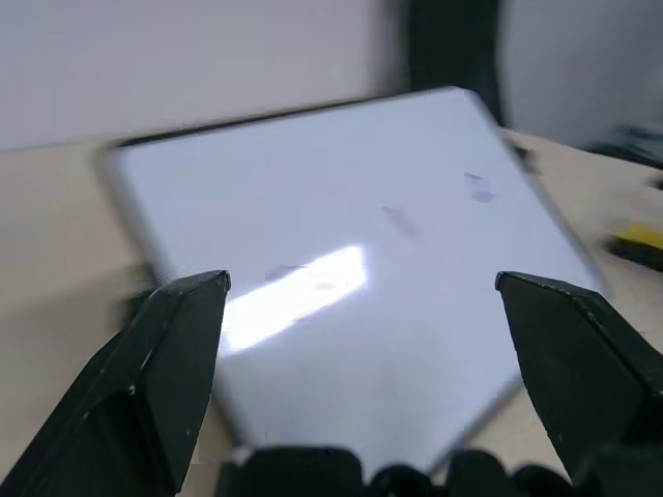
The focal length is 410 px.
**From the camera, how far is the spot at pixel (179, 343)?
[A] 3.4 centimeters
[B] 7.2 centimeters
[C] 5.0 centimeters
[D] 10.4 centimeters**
[B]

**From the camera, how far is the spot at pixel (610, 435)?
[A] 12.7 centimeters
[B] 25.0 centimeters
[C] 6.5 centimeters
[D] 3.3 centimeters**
[C]

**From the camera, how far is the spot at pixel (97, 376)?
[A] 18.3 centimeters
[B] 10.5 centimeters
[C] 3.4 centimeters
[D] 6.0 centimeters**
[D]

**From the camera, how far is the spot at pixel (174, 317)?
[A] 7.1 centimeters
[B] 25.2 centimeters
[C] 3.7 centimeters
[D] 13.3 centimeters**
[A]

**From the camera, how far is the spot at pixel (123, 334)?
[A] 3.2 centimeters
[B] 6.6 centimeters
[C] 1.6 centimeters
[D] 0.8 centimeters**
[B]

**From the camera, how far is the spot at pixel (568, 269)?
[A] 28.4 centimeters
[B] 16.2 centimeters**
[A]

